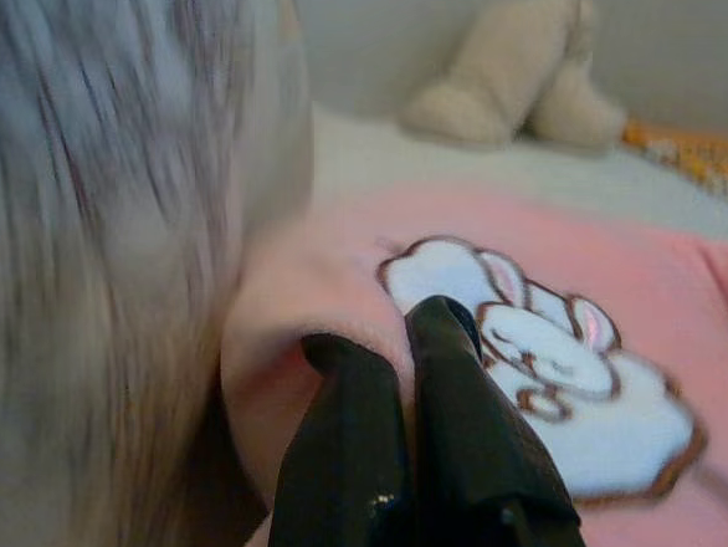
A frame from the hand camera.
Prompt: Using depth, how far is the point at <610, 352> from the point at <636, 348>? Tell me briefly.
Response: Approximately 11 mm.

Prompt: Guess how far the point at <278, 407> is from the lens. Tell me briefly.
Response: Roughly 98 mm.

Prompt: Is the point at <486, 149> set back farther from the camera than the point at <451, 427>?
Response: yep

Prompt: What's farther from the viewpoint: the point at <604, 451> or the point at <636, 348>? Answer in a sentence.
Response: The point at <636, 348> lies farther out.

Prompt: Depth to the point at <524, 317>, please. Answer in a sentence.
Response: It's 147 mm away.

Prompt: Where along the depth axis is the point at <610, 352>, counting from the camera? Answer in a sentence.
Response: I'd say 143 mm.

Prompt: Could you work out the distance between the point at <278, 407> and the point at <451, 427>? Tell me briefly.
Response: About 44 mm, straight-line.

